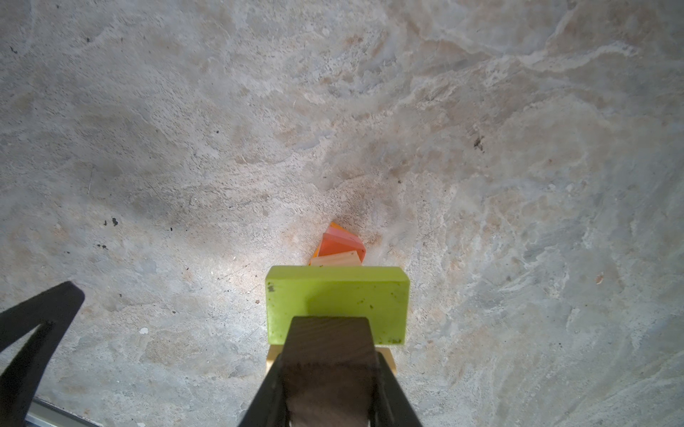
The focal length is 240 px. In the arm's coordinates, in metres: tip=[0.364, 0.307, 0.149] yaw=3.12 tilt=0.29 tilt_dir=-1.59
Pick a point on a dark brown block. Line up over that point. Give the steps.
Dark brown block: pixel (329, 354)
Going straight down, the gripper lands at: (326, 367)
Offset right in the picture ≈ 0.001 m
Offset up in the picture ≈ 0.015 m
Picture right, in the arm's axes = (cos(yaw), sin(yaw)) = (cos(3.12), sin(3.12)) = (-1.000, 0.022)
Picture up, in the arm's axes = (-sin(yaw), cos(yaw)) = (-0.022, -1.000)
Move = offset right · picture right + offset up · picture up = 0.001 · (-1.000, 0.022) + 0.015 · (-0.022, -1.000) = (-0.001, -0.015) m
New position = tip + move = (0.364, 0.307) + (-0.001, -0.015) = (0.363, 0.292) m
Length of the move = √((-0.001)² + (-0.015)²) = 0.015 m
Lined up already (within 0.02 m)? 0.015 < 0.02, so yes
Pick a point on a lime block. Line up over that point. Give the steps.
Lime block: pixel (337, 295)
Going straight down, the gripper lands at: (326, 367)
Offset right in the picture ≈ 0.004 m
Offset up in the picture ≈ 0.023 m
Picture right, in the arm's axes = (cos(yaw), sin(yaw)) = (cos(3.12), sin(3.12)) = (-1.000, 0.022)
Picture up, in the arm's axes = (-sin(yaw), cos(yaw)) = (-0.022, -1.000)
Move = offset right · picture right + offset up · picture up = 0.004 · (-1.000, 0.022) + 0.023 · (-0.022, -1.000) = (-0.005, -0.023) m
New position = tip + move = (0.364, 0.307) + (-0.005, -0.023) = (0.359, 0.284) m
Length of the move = √((-0.005)² + (-0.023)²) = 0.024 m
Lined up already (within 0.02 m)? 0.024 ≥ 0.02, so no
